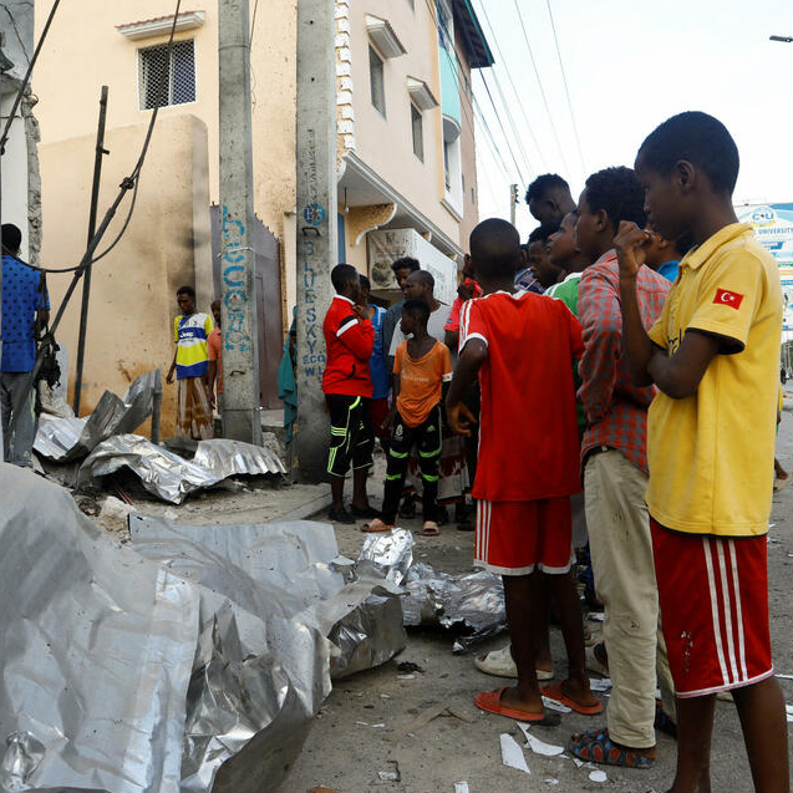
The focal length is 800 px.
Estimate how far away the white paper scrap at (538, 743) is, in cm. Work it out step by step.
Edges: (518, 725), (562, 755)
Actual span ≈ 16.4 cm
Span in the image = √((562 - 518)² + (755 - 725)²) = 53 px
Depth = focal length · actual span / span in the image = 800 · 16.4 / 53 = 247.5 cm
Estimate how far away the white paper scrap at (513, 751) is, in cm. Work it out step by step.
Edges: (506, 733), (519, 770)
Actual span ≈ 11.9 cm
Span in the image = √((519 - 506)² + (770 - 733)²) = 39 px
Depth = focal length · actual span / span in the image = 800 · 11.9 / 39 = 244.1 cm
